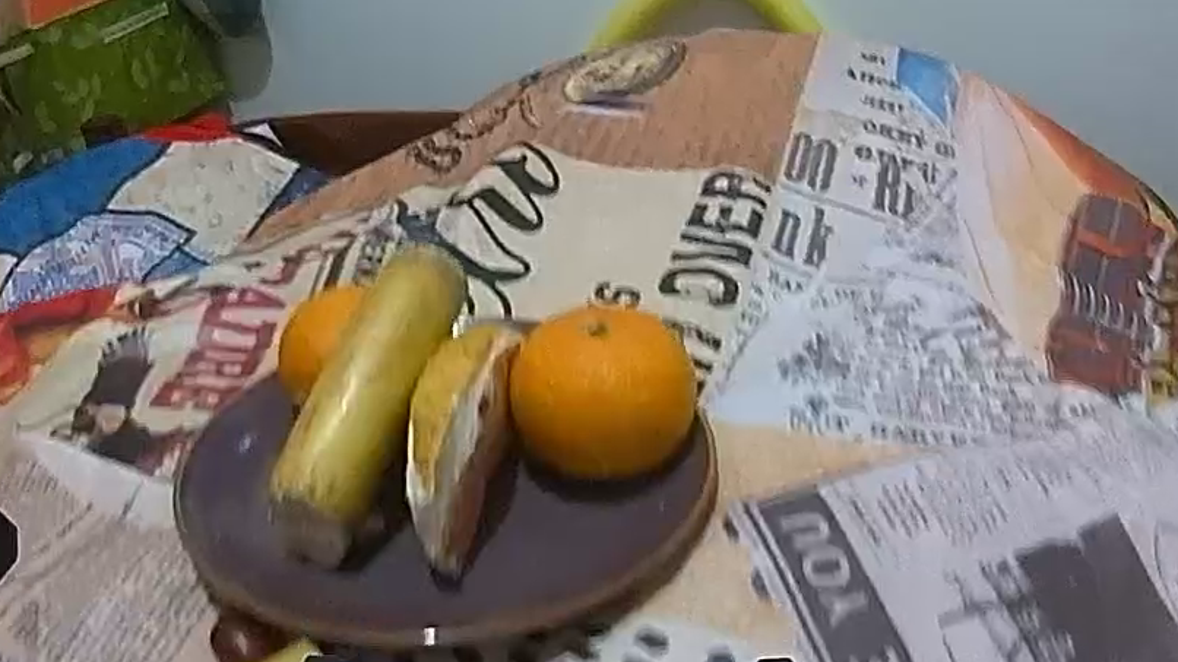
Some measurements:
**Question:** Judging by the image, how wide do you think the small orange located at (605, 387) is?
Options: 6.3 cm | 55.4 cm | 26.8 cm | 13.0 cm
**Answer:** 6.3 cm

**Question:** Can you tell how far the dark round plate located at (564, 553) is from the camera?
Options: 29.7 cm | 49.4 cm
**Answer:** 29.7 cm

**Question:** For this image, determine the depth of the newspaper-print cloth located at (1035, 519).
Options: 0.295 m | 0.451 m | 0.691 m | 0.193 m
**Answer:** 0.295 m

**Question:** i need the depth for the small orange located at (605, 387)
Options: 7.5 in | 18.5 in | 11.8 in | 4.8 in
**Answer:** 11.8 in

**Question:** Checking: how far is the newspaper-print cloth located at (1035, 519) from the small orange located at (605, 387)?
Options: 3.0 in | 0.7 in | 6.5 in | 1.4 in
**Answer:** 6.5 in

